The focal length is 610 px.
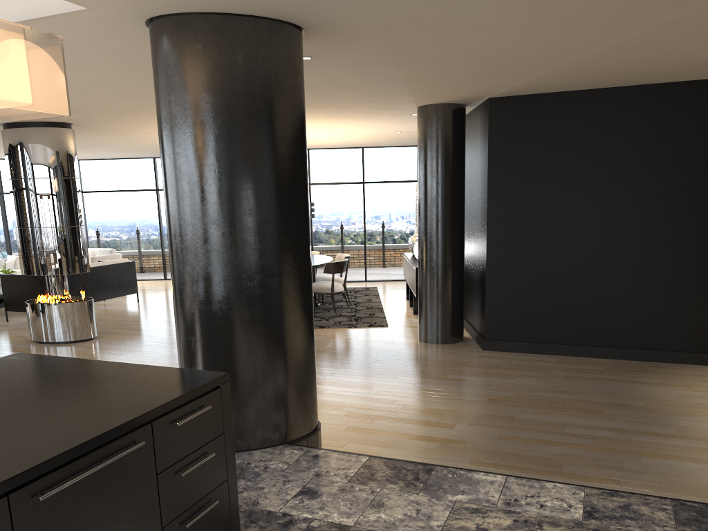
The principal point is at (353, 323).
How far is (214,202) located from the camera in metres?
3.47

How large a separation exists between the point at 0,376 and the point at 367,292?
897cm

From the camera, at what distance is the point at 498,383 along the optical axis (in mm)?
5730

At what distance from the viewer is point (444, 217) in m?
6.98

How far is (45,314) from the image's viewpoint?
777cm

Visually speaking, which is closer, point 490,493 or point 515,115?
point 490,493

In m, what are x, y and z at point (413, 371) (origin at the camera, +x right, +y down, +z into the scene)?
(0.61, 0.48, 6.19)

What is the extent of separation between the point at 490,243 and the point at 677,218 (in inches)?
72.0

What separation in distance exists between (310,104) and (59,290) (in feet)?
13.4

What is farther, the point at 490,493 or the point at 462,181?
the point at 462,181

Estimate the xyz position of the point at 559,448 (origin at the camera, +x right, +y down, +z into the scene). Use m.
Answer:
(1.43, 0.86, 4.24)

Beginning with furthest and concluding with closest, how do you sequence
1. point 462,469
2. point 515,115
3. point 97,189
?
1. point 97,189
2. point 515,115
3. point 462,469

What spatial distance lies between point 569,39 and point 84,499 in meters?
4.00

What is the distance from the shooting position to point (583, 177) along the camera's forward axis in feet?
20.4

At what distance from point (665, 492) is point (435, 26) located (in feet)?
10.1

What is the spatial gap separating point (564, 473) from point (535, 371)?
2.32 metres

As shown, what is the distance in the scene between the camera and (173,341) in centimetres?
784

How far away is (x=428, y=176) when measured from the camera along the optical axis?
6.95m

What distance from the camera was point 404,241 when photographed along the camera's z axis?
12.7 m

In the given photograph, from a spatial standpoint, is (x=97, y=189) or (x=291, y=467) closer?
(x=291, y=467)

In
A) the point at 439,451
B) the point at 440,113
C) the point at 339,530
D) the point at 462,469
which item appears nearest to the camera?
the point at 339,530

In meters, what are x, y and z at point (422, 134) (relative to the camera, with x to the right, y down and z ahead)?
(0.78, -2.15, 6.92)

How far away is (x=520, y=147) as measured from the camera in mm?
6390
